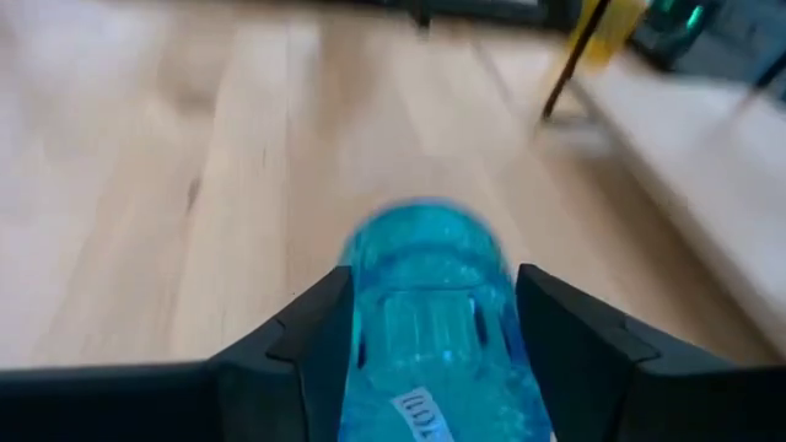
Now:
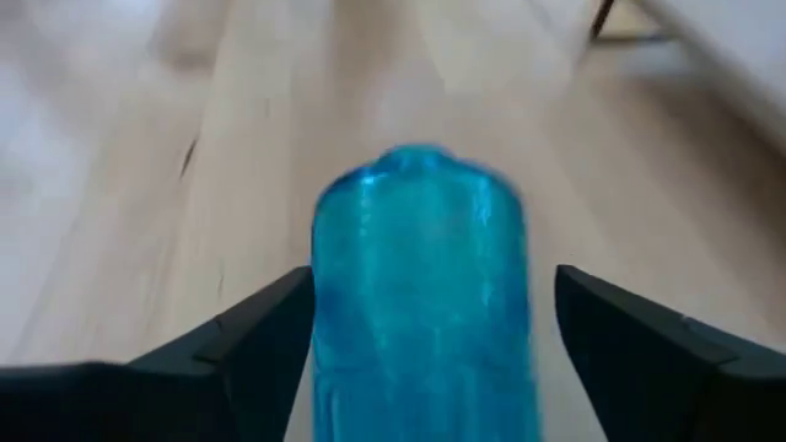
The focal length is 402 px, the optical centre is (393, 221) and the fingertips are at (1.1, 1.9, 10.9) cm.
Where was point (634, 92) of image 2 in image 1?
[573, 165]
